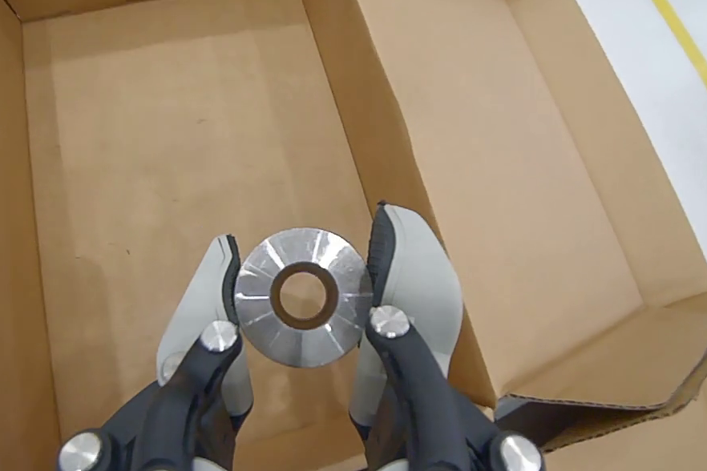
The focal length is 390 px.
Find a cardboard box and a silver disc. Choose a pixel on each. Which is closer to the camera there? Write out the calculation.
Cardboard box: pixel (165, 75), depth ≈ 26.2 cm
Silver disc: pixel (318, 340), depth ≈ 10.9 cm
Comparison: 10.9 < 26.2
Closer: silver disc
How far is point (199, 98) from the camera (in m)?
0.26
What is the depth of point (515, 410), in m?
0.16
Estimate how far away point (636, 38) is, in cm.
119.2
